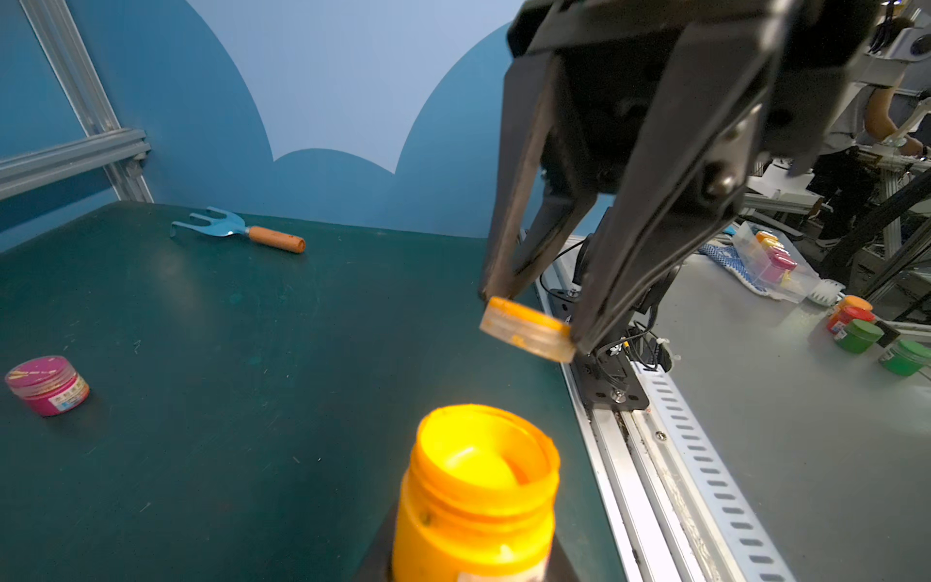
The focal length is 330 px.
How much distance separates the camera from the orange lid in millimetres?

108

Quick question, how long is the orange lid in millimetres?

32

Tell me the distance from the viewpoint to the open orange paint jar. [millimetres]

62

